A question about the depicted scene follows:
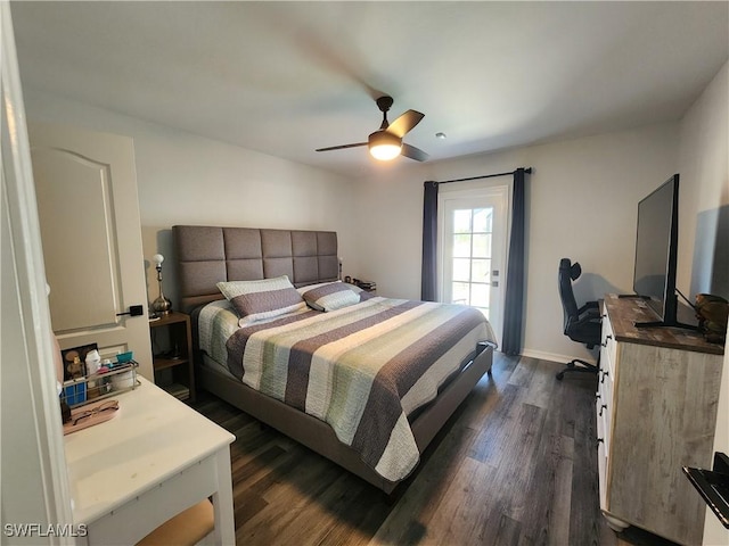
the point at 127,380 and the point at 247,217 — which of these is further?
the point at 247,217

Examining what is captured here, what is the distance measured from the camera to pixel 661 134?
2807mm

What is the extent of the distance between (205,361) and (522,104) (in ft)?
11.2

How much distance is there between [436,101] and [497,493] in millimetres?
2660

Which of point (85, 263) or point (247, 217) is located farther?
point (247, 217)

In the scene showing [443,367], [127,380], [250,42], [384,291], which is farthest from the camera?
[384,291]

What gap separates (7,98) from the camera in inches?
15.5

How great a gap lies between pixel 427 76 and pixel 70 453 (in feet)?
8.20

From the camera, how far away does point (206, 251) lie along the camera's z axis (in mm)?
2938

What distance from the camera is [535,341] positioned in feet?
11.8

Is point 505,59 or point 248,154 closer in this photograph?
point 505,59

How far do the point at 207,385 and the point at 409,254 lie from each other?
3.04 m

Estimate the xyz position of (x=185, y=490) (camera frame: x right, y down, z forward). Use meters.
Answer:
(-0.54, 0.66, 0.91)

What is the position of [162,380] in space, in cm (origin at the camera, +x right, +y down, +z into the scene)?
(-187, 100, 280)

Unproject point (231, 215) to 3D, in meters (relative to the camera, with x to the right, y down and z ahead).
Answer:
(-1.46, -0.63, 3.33)

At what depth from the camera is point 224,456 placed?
1.00 m

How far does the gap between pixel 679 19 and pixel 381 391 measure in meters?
2.37

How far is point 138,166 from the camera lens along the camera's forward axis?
2602mm

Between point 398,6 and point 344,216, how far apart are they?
350 cm

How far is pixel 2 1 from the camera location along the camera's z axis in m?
0.42

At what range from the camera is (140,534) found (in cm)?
85

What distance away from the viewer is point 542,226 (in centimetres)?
347

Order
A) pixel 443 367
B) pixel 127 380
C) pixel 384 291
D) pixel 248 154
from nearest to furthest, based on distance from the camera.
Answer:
pixel 127 380 < pixel 443 367 < pixel 248 154 < pixel 384 291
